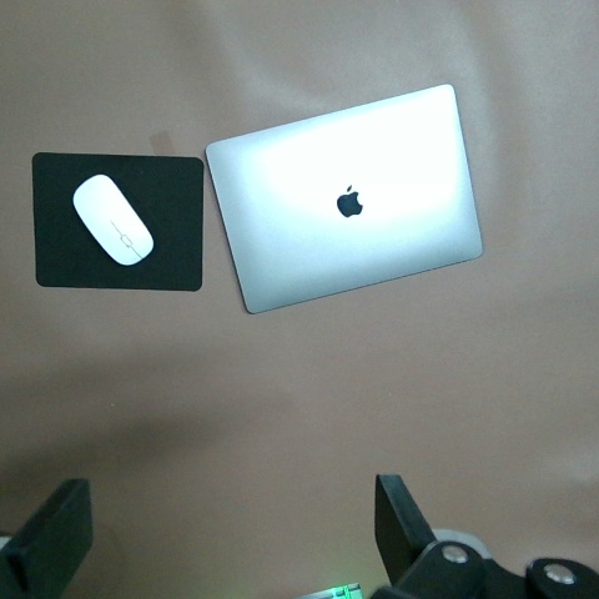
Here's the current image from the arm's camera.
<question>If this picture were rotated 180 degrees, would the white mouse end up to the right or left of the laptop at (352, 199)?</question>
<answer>Right</answer>
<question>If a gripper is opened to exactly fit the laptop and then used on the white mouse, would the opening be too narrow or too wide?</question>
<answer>Too wide</answer>
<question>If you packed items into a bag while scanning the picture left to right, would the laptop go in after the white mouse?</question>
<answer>Yes</answer>
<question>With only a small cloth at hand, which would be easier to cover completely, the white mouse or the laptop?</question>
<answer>The white mouse</answer>
